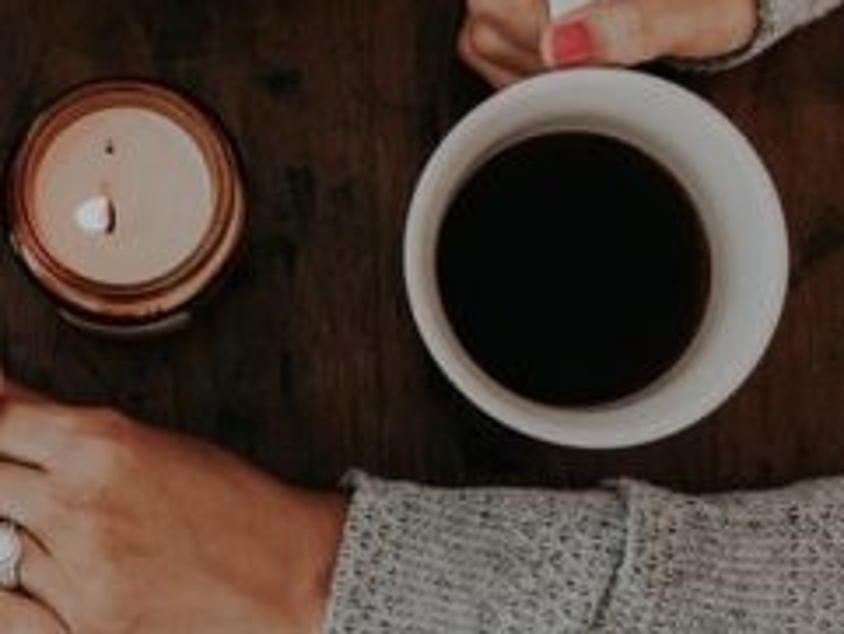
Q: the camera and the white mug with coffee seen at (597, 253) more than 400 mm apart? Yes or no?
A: Yes.
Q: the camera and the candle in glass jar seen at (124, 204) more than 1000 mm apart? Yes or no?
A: No.
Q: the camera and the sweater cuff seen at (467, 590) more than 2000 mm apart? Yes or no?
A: No.
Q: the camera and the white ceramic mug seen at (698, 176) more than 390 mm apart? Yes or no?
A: Yes.
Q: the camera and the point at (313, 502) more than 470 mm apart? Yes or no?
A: Yes.
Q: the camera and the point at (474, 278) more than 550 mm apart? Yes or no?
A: Yes.
